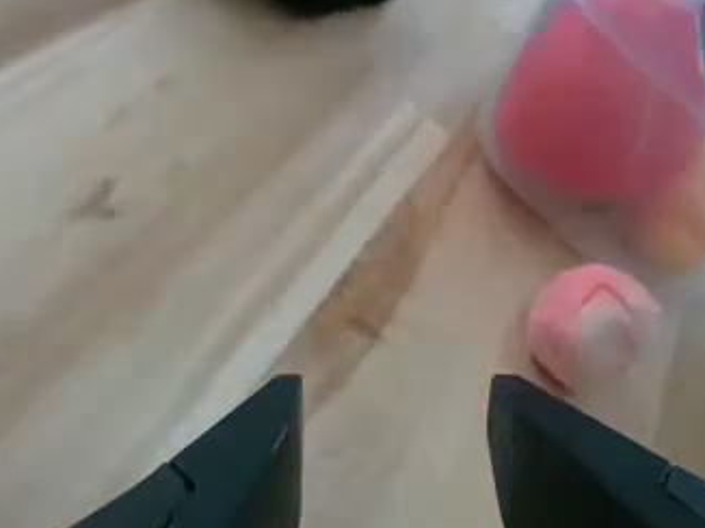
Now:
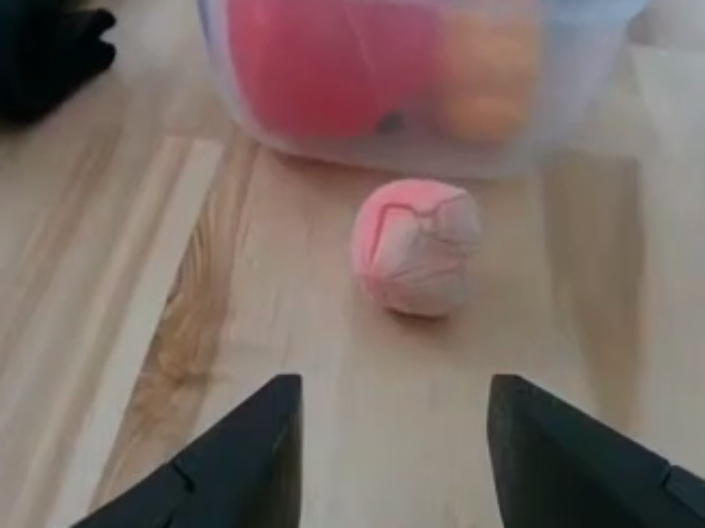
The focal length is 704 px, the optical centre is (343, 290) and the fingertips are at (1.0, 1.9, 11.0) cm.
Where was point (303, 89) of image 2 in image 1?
[563, 137]
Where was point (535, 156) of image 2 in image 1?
[688, 301]
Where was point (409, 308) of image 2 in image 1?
[561, 372]
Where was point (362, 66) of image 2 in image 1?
[627, 148]
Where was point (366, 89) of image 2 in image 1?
[617, 170]
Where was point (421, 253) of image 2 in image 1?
[607, 338]
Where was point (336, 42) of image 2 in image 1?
[618, 114]
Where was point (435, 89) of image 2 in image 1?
[659, 203]
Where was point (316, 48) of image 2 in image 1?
[599, 110]
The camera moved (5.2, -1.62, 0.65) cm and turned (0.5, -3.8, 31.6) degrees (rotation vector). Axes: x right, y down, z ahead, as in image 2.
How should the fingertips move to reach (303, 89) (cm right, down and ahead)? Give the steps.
Match in image 1: (563, 137)
Lens distortion: small
Corrected for the turn = (563, 137) rotated by (-0.5, 3.8, -31.6) degrees = (498, 34)
Shift in x = 498 - 303 = 195 px
Pixels from centre = 498 - 343 = 155 px
Depth = (focal length * move right - pixels from centre * move ahead) / shift = (704 * 5.2 - 155 * 0.65) / 195 = (3660.8 - 100.75) / 195 = 3560.05 / 195 = 18.3 cm
Right of the camera = (x - centre x) * depth / focal length = (303 - 343) * 18.3 / 704 = -1.0 cm
Down from the camera = (y - centre y) * depth / focal length = (89 - 290) * 18.3 / 704 = -5.2 cm
From the fingertips = (right, down, depth) - fingertips = (-1.0, -5.2, 18.3) - (1.0, 1.9, 11.0) = (-2.0, -7.1, 7.3) cm
Between the fingers? no
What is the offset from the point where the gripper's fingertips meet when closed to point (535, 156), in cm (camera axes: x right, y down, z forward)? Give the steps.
Match in image 1: (688, 301)
Lens distortion: small
Corrected for the turn = (688, 301) rotated by (-0.5, 3.8, -31.6) degrees = (699, 106)
Shift in x = 699 - 535 = 164 px
Pixels from centre = 699 - 343 = 356 px
Depth = (focal length * move right - pixels from centre * move ahead) / shift = (704 * 5.2 - 356 * 0.65) / 164 = (3660.8 - 231.4) / 164 = 3429.4 / 164 = 20.9 cm
Right of the camera = (x - centre x) * depth / focal length = (535 - 343) * 20.9 / 704 = 5.7 cm
Down from the camera = (y - centre y) * depth / focal length = (156 - 290) * 20.9 / 704 = -4.0 cm
From the fingertips = (right, down, depth) - fingertips = (5.7, -4.0, 20.9) - (1.0, 1.9, 11.0) = (4.7, -5.9, 9.9) cm
Between the fingers? no
